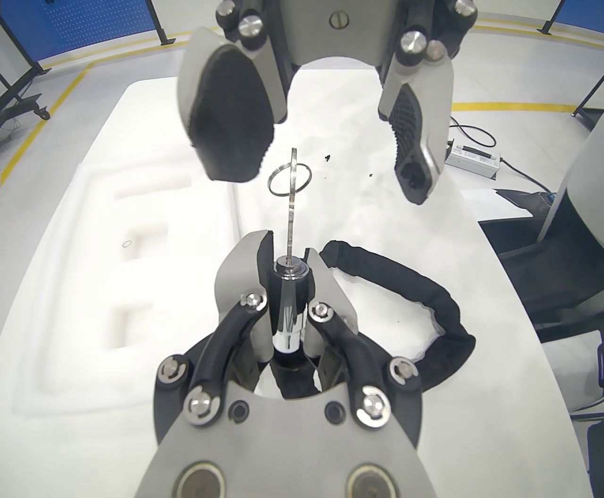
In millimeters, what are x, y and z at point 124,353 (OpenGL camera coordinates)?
(-143, -87, -189)

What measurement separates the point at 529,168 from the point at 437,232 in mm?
1449

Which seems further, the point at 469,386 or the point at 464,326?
the point at 464,326

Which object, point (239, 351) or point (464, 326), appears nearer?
point (239, 351)

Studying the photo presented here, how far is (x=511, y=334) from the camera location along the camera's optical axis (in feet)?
0.731

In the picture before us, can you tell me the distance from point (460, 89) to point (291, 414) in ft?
7.473

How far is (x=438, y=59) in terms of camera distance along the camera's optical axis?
3.35 inches

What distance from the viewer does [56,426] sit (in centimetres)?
18.2

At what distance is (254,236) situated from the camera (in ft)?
0.381

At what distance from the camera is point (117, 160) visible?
30.7 centimetres

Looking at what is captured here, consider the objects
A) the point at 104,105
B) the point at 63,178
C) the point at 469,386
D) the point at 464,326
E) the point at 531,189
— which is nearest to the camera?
the point at 469,386

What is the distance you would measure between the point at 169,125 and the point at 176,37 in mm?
2888

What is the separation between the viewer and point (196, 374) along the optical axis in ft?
0.216

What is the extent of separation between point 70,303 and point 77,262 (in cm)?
4.7

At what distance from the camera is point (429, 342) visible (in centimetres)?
22.1

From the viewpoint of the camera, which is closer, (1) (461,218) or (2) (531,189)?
(1) (461,218)

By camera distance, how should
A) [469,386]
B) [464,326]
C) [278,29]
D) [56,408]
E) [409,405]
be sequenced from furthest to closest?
1. [464,326]
2. [469,386]
3. [56,408]
4. [278,29]
5. [409,405]

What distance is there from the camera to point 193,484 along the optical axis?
0.151 feet

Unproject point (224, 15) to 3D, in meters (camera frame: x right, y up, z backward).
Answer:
(-0.028, 0.103, -0.091)

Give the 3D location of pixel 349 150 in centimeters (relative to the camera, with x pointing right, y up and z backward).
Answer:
(10.0, 16.9, -36.9)

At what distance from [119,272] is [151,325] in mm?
71

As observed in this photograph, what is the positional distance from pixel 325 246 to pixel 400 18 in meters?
0.197

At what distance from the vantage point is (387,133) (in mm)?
392
